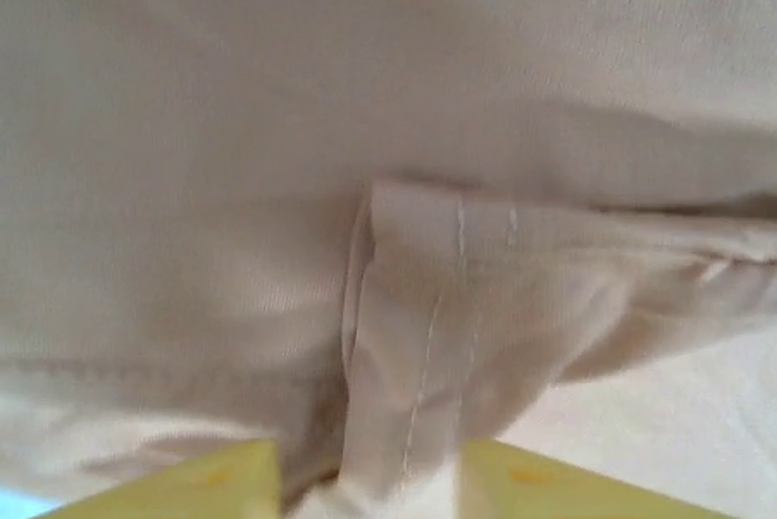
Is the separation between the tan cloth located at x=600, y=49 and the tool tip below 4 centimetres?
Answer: No.
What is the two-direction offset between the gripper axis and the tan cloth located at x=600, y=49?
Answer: 3.1 centimetres right; 5.3 centimetres up.
